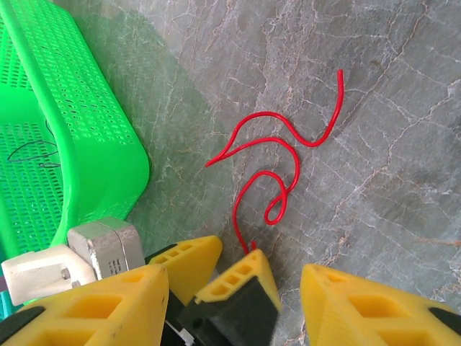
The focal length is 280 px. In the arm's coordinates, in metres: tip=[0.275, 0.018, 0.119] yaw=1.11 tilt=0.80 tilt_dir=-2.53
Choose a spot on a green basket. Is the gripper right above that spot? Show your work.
Green basket: pixel (74, 163)
Going straight down, the gripper lands at: (350, 214)
Offset right in the image ≈ -0.164 m
Offset up in the image ≈ 0.029 m
Image right, in the arm's axes = (cos(yaw), sin(yaw)) = (cos(1.11), sin(1.11)) = (0.445, 0.896)
Image up, in the arm's axes = (-sin(yaw), cos(yaw)) = (-0.896, 0.445)
Move = offset right · image right + offset up · image up = -0.164 · (0.445, 0.896) + 0.029 · (-0.896, 0.445) = (-0.099, -0.134) m
Target = tip + move = (0.275, 0.018) + (-0.099, -0.134) = (0.176, -0.116) m
Length of the move = √((-0.099)² + (-0.134)²) = 0.167 m
Lined up (within 0.02 m)? 0.167 ≥ 0.02, so no
